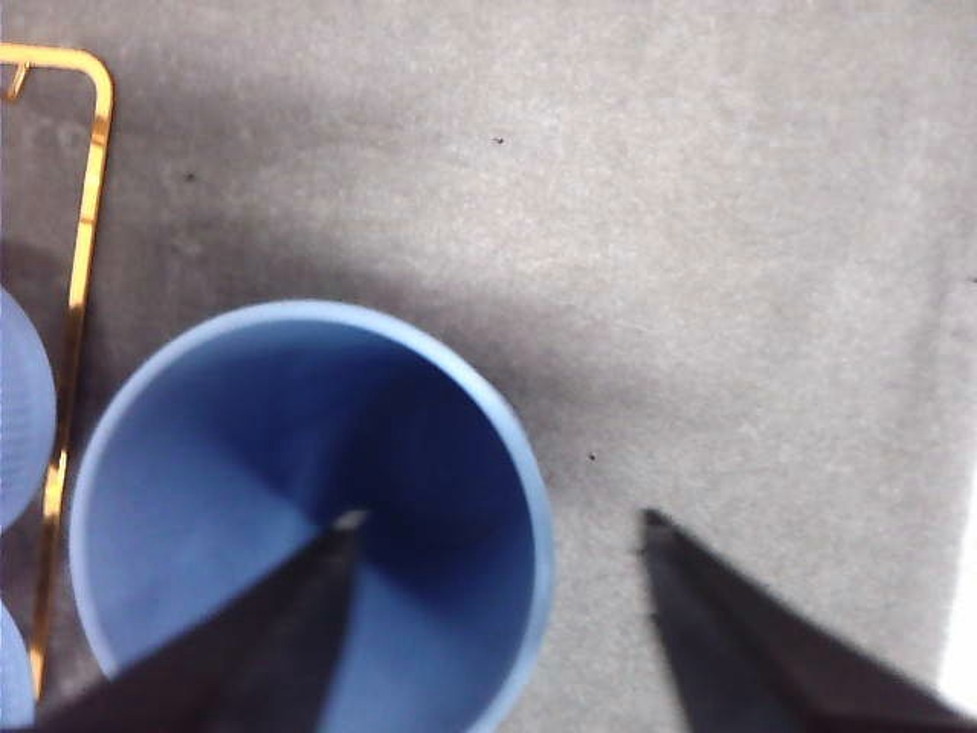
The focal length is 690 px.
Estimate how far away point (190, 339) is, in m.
0.12
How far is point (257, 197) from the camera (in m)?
0.23
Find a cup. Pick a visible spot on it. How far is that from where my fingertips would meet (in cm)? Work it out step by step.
Where the fingertips would meet: at (505, 534), depth ≈ 12.3 cm
Cup: at (286, 416), depth ≈ 17.8 cm
Ahead = object depth - fingertip depth = 17.8 - 12.3 = 5.5 cm
Right of the fingertips ≈ -5.6 cm
Down from the fingertips ≈ -1.7 cm
Total distance = sqrt(ahead^2 + right^2 + down^2) = sqrt(5.5^2 + (-5.6)^2 + (-1.7)^2) = 8.0 cm
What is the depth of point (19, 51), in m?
0.24
